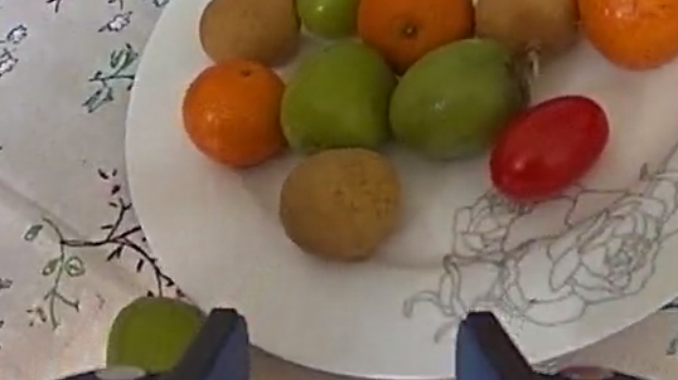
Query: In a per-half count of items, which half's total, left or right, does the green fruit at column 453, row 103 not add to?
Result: Left.
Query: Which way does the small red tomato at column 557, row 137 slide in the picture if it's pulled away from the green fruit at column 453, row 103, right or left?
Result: Right.
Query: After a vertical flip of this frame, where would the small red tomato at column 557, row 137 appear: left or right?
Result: Right.
